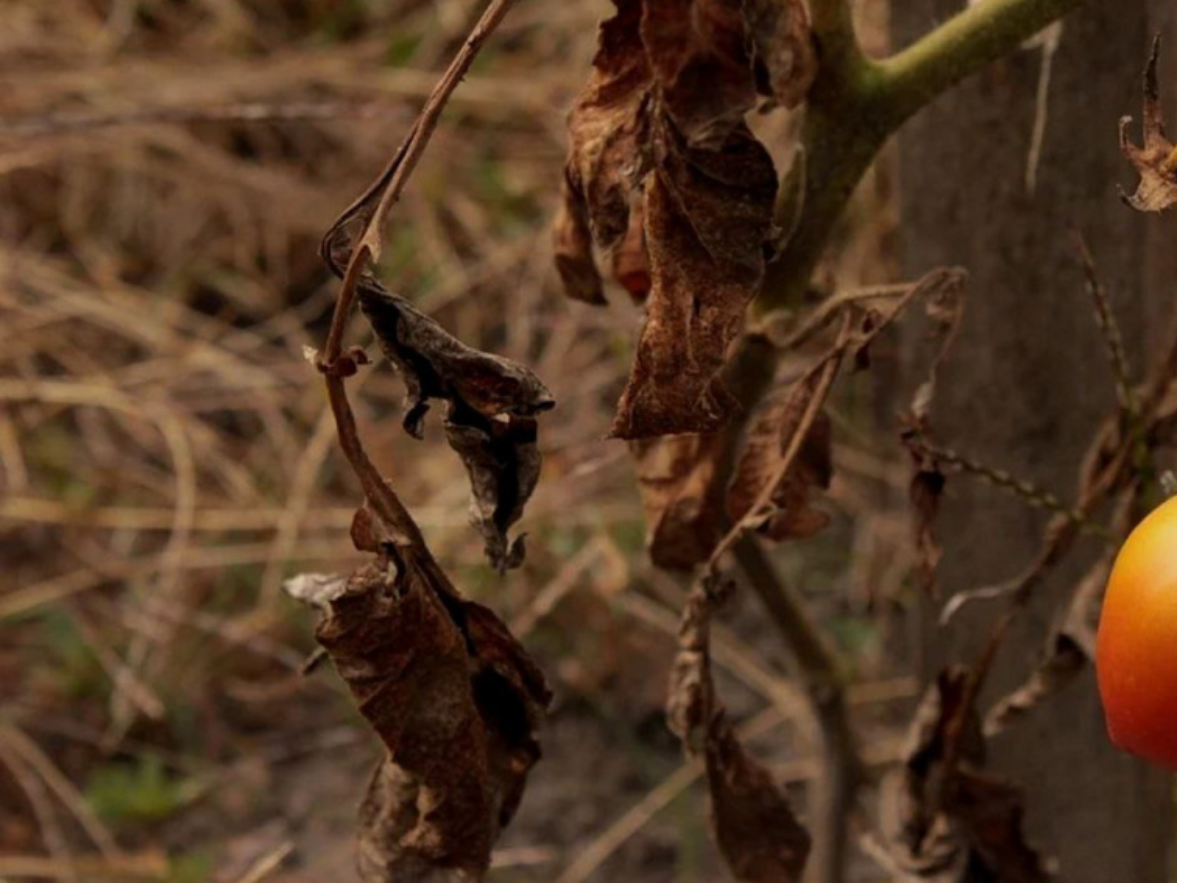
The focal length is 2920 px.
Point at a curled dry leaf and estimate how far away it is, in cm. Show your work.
Pixel: (429, 713)
Opposite edges: (392, 545), (468, 877)
Size in the image = √((468 − 392)² + (877 − 545)²) = 341 px
Physical size ≈ 6.6 cm
Depth = focal length × physical size ÷ size in the image = 2920 × 6.6 ÷ 341 = 56.5 cm
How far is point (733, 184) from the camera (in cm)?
51.6
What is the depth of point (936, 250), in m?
0.67
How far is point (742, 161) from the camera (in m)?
0.52
